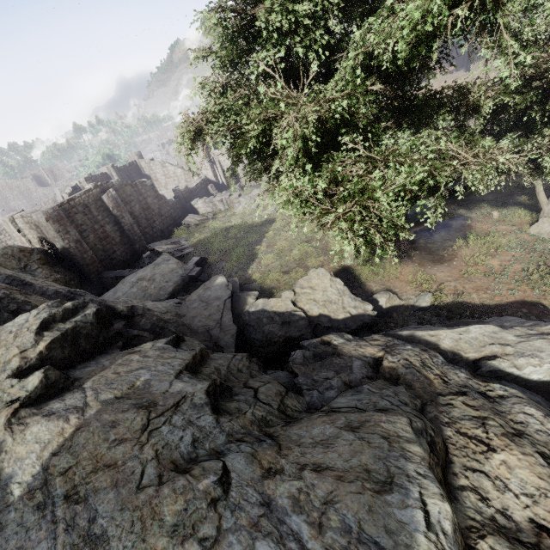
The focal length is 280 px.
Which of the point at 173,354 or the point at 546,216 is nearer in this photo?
the point at 173,354

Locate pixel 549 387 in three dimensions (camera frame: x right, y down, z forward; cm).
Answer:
(608, 249, 609)

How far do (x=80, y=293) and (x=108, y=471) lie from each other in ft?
29.5

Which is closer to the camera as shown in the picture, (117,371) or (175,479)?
(175,479)

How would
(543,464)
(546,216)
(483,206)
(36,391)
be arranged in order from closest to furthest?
1. (543,464)
2. (36,391)
3. (546,216)
4. (483,206)

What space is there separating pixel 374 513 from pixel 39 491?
393 centimetres

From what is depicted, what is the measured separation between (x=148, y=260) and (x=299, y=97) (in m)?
22.0

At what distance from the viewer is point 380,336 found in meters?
6.66

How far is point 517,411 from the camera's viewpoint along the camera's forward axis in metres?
4.28

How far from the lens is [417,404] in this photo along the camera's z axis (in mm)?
4285

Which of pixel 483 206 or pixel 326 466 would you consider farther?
pixel 483 206

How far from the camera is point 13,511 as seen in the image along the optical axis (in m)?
3.29

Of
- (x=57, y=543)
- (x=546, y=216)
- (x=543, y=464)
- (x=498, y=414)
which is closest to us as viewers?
(x=57, y=543)

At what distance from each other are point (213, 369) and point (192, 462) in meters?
2.36

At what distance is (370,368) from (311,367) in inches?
48.3

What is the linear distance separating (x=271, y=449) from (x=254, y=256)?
16.6 m

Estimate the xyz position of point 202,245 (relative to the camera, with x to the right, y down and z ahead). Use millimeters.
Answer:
(-6560, -2678, 24844)

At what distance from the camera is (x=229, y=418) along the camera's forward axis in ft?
13.3

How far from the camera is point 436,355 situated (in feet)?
19.0

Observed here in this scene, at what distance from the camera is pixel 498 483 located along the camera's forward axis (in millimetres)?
3279

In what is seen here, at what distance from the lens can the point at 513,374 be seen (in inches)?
228

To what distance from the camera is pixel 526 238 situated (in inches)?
476

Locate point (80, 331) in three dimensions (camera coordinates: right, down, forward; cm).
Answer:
(-508, 147, 717)
